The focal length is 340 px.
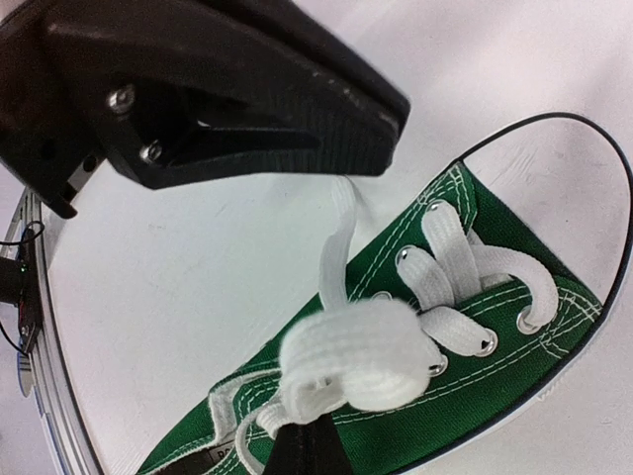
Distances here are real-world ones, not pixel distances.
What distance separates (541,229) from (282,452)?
3.87 inches

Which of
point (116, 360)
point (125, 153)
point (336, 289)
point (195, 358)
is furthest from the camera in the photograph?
point (116, 360)

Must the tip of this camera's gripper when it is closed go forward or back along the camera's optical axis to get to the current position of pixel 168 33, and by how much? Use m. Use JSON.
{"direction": "back", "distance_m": 0.043}

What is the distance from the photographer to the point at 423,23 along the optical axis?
180 mm

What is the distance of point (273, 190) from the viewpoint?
0.662ft

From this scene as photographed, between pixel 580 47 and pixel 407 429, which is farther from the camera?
pixel 580 47

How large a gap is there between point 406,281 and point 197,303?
5.98 inches

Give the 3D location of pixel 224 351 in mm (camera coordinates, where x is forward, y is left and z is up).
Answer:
(189, 50, -67)

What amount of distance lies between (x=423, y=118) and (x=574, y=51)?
101mm

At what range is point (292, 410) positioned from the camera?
0.263 ft

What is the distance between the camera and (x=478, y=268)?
9.6cm

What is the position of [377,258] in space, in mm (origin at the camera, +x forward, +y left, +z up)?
(115, -23, -7)

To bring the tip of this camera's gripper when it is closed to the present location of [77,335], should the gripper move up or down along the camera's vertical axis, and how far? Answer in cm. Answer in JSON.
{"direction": "down", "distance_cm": 5.0}

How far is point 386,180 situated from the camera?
0.167 metres

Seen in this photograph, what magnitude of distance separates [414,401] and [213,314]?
0.138m

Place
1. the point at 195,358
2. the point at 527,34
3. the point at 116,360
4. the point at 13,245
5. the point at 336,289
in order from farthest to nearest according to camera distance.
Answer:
the point at 13,245, the point at 116,360, the point at 195,358, the point at 527,34, the point at 336,289

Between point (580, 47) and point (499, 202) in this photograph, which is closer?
point (499, 202)

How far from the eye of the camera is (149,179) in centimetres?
9.1

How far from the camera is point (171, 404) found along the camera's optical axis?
0.654ft

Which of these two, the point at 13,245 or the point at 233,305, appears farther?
the point at 13,245

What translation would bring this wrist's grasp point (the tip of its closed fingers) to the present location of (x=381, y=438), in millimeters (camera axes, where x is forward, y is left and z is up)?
(6, -22, -17)

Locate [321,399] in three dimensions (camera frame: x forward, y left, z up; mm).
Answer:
(82, -3, -42)

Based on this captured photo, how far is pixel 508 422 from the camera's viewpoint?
0.359ft

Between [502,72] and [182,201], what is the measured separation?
0.751 ft

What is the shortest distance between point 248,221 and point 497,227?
14.5 centimetres

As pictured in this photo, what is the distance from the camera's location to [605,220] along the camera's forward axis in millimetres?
84

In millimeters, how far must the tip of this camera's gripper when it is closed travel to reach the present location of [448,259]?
60
